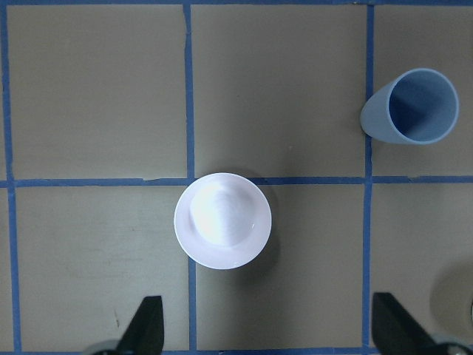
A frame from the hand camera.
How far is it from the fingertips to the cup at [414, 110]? It's 14.3 inches.
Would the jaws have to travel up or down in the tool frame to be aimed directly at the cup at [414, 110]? Move the gripper up.
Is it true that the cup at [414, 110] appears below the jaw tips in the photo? No.
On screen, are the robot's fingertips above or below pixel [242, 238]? The robot's fingertips appear below pixel [242, 238] in the 2D image.
